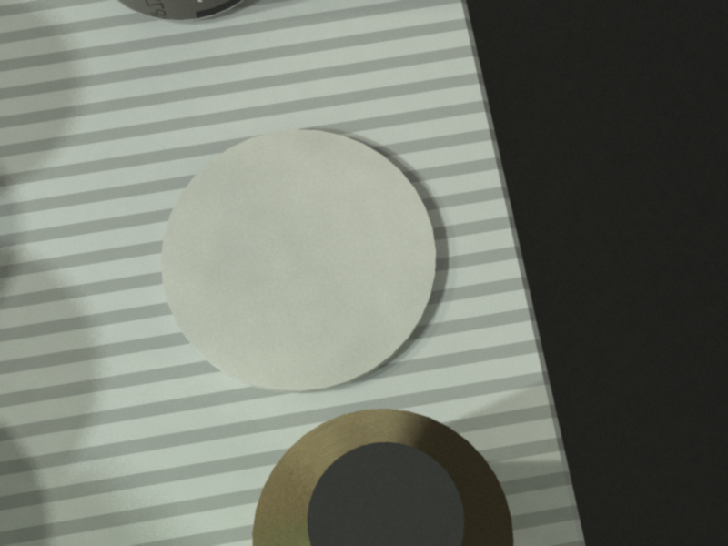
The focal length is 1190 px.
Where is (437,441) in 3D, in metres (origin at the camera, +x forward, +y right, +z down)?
(0.261, 0.016, 0.037)

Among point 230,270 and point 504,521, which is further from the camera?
point 230,270

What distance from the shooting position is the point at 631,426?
1.147 m

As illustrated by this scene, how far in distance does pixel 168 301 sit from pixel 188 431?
4.1 centimetres

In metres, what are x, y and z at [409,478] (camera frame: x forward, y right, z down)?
(0.229, 0.009, 0.040)

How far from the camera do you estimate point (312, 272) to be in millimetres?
370

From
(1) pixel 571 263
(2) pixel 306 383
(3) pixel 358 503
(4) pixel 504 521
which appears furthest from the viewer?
(1) pixel 571 263

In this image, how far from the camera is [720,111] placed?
1.246 m

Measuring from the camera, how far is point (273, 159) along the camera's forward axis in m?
0.381

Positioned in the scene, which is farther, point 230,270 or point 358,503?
point 230,270

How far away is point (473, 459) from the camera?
264mm

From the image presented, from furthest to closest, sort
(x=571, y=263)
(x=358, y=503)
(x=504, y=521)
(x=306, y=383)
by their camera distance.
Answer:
(x=571, y=263) > (x=306, y=383) > (x=504, y=521) > (x=358, y=503)

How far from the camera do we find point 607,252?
1.200 m

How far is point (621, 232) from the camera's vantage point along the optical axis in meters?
1.206

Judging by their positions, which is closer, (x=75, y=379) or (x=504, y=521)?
(x=504, y=521)

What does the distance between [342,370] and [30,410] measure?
9.6 centimetres

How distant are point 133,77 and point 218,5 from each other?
0.037m

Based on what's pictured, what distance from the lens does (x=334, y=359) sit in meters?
0.362

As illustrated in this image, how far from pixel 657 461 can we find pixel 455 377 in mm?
826

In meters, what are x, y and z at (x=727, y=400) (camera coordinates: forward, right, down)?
(1.154, 0.353, 0.124)

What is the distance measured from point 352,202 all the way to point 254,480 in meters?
0.092

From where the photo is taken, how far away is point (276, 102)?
0.392m

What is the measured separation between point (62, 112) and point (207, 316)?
3.44 inches
